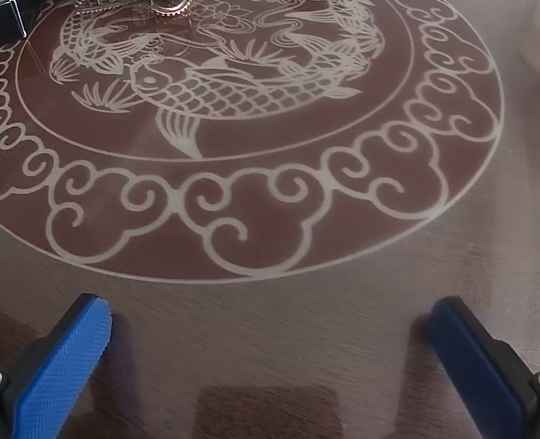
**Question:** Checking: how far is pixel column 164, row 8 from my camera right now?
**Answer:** Depth: 19.4cm.

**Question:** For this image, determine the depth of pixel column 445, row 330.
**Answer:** That's 9.6cm.

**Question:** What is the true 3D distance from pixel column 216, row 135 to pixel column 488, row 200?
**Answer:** Somewhere around 11.4cm.

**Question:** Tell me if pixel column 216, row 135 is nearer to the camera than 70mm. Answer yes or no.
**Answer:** no

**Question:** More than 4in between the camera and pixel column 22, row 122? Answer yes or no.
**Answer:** yes

